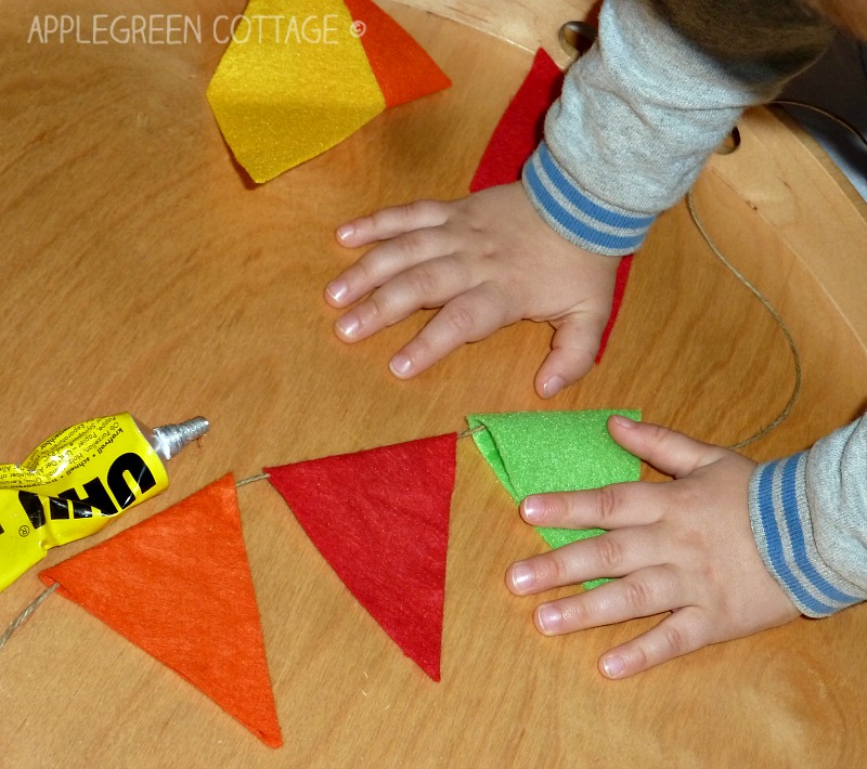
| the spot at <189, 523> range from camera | 506 mm |
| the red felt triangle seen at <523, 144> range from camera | 643 mm |
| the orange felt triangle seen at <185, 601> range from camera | 496 mm |
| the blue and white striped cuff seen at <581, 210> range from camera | 607 mm |
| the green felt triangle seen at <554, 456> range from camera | 559 mm |
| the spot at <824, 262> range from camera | 629 mm |
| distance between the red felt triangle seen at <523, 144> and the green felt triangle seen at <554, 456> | 154 mm |
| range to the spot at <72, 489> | 494 mm |
